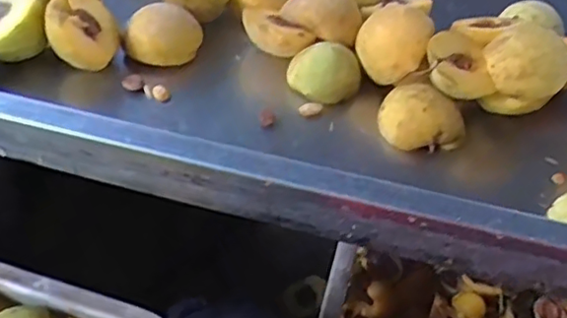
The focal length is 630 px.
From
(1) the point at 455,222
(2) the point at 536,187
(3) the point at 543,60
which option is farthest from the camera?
(2) the point at 536,187

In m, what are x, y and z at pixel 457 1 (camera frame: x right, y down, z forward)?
(0.225, -0.204, 0.809)

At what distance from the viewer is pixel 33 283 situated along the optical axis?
525 millimetres

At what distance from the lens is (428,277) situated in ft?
2.09

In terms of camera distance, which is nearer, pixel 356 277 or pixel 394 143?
pixel 394 143

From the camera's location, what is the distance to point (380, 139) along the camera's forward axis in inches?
19.96

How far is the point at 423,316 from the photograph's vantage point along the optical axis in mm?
612

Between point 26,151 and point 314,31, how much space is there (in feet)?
0.84

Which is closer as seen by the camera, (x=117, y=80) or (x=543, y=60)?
(x=543, y=60)

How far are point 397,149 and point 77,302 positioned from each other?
0.957 ft

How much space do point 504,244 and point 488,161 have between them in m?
0.16

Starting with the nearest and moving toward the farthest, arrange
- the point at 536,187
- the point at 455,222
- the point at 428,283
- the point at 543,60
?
the point at 455,222 → the point at 543,60 → the point at 536,187 → the point at 428,283

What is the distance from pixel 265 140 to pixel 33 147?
0.18 m

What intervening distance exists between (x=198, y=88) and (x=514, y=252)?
27.7 cm

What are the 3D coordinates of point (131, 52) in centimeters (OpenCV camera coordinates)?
(-12.9, -9.0, 53.1)

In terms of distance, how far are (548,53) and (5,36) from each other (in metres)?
0.41

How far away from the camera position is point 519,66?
0.48 m

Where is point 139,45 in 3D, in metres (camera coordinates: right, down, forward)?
(-0.120, -0.095, 0.521)

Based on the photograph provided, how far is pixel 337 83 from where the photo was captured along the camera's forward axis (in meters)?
0.52

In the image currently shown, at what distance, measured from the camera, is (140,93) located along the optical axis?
1.679 feet

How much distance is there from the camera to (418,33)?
48.8 cm

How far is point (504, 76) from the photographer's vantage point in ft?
1.62

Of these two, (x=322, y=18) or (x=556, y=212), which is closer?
(x=556, y=212)
